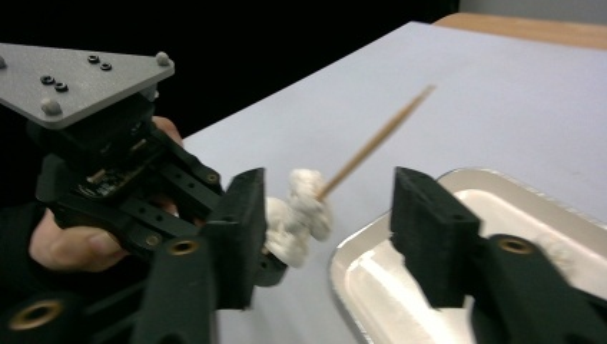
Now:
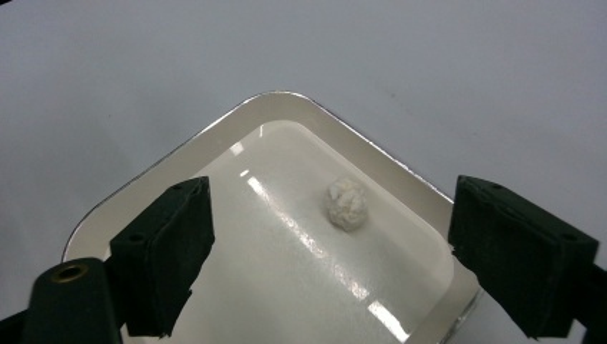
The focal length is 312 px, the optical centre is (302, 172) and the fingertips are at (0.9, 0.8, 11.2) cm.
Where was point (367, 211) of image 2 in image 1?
[574, 262]
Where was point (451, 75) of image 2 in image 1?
out of view
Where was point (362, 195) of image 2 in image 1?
[568, 248]
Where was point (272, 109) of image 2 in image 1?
[466, 181]
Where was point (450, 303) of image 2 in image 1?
out of view
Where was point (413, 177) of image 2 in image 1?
out of view
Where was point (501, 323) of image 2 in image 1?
out of view
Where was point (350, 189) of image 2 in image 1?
[556, 242]
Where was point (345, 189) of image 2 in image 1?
[552, 242]
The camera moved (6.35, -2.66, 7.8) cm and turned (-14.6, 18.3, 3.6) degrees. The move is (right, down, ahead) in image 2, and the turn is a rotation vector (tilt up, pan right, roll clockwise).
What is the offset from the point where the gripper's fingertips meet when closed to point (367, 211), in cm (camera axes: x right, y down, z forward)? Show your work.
Match in image 1: (574, 262)
Lens distortion: small
With the camera's turn undone = (574, 262) rotated by (14.6, -18.3, -3.6) degrees = (430, 160)
Disparity in x = 430 - 367 = 63 px
Pixels from centre = 430 - 302 = 128 px
Depth = (focal length × move right - pixels from centre × move ahead) / disparity = (312 × 6.35 - 128 × 7.8) / 63 = (1981.2 - 998.4) / 63 = 982.8 / 63 = 15.6 cm
Right of the camera = (x - centre x) × depth / focal length = (367 - 302) × 15.6 / 312 = 3.2 cm
Down from the camera = (y - centre y) × depth / focal length = (211 - 172) × 15.6 / 312 = 1.9 cm
From the fingertips = (right, down, depth) - fingertips = (3.2, 1.9, 15.6) - (0.9, 0.8, 11.2) = (2.3, 1.1, 4.4) cm
Between the fingers? no
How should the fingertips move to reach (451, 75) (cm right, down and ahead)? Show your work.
Match in image 1: out of view, so can't triangulate
Depth ≈ 19.7 cm
Right of the camera = (x - centre x) × depth / focal length = (451 - 302) × 19.7 / 312 = 9.4 cm
Down from the camera = (y - centre y) × depth / focal length = (75 - 172) × 19.7 / 312 = -6.1 cm
From the fingertips = (right, down, depth) - fingertips = (9.4, -6.1, 19.7) - (0.9, 0.8, 11.2) = (8.5, -6.9, 8.5) cm
Between the fingers? no
